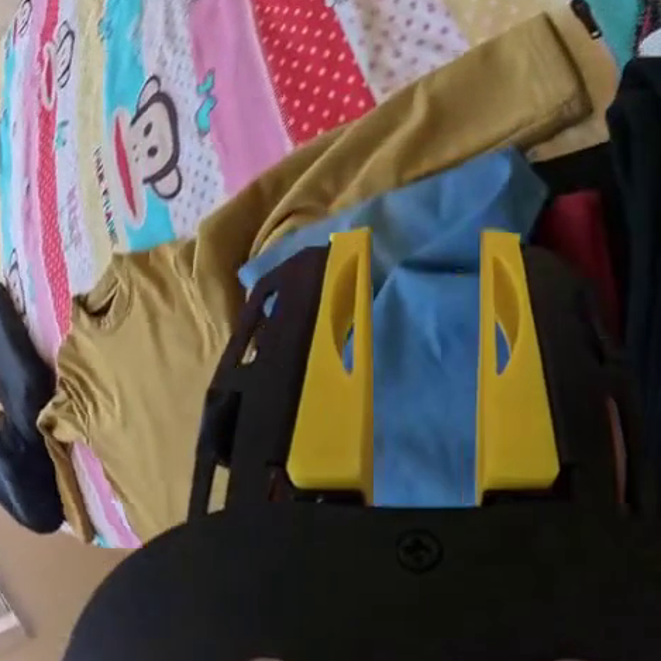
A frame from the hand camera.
distance from camera to the spot at pixel [578, 516]?
Answer: Roughly 4.8 cm from the viewpoint.
More than 51 cm between the camera and the spot at pixel [501, 148]?
Answer: no
Need depth of the blue garment @ [431, 360] from the camera.
Answer: It's 29.9 cm away.
quick q: the shirt @ [164, 346] under 100 cm from the cam?
Answer: yes
Find the depth of the spot at pixel [265, 30].
Answer: I'd say 42.3 cm.
